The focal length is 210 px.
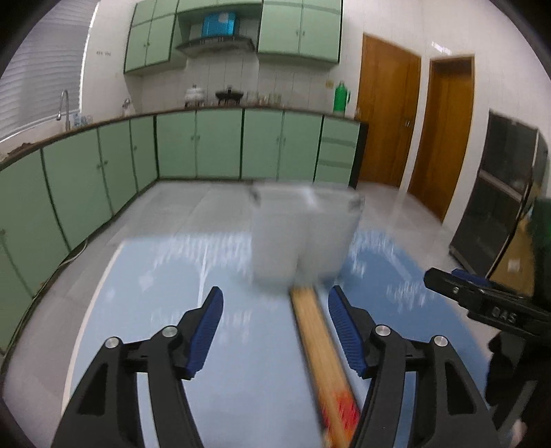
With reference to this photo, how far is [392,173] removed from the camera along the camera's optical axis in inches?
99.11

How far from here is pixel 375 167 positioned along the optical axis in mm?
2488

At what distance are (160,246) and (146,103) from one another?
109.04 inches

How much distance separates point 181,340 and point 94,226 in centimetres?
159.4

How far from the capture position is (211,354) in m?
0.198

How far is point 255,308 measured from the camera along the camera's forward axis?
0.849ft

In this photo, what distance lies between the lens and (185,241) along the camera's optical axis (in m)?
0.360

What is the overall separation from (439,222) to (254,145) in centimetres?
215.7

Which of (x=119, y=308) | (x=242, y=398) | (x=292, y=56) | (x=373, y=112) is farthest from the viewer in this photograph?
(x=373, y=112)

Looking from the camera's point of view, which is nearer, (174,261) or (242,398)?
(242,398)

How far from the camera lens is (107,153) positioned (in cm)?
110.2

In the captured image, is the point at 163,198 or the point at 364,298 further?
the point at 163,198

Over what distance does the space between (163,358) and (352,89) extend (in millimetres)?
2746

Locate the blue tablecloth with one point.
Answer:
(252, 356)

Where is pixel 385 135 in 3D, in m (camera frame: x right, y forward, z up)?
(1.413, 2.240, 1.267)

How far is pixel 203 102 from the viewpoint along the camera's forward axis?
184.1cm

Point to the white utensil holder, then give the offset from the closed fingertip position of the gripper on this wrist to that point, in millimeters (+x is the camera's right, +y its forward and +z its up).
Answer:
(303, 234), offset (36, 139, 34)

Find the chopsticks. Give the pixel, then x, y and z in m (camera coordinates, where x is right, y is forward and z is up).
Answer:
[317, 345], at (0.048, 0.215, -0.127)

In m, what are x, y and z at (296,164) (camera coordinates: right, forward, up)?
(0.204, 1.974, 0.676)

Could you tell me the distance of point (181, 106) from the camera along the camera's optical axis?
6.728 ft
